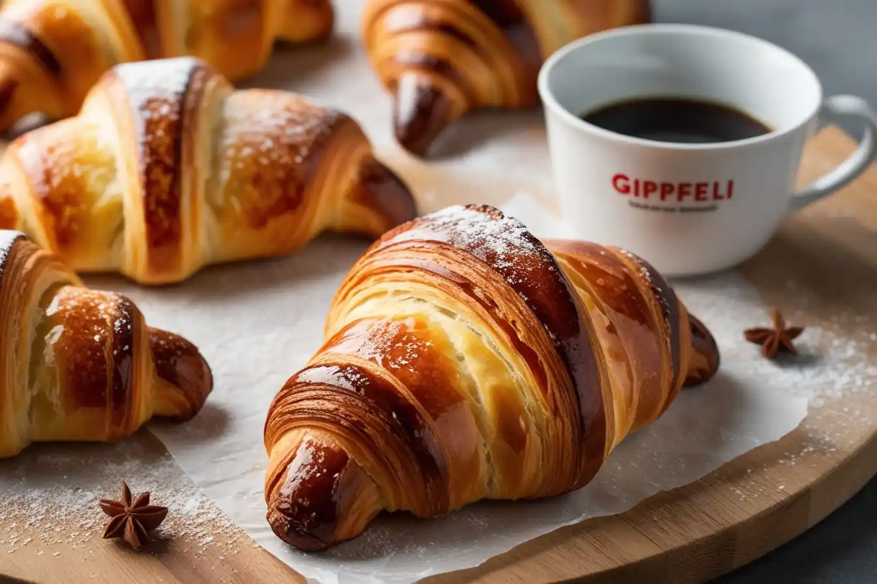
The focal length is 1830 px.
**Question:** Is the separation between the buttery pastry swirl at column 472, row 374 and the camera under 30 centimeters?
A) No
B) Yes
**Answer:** A

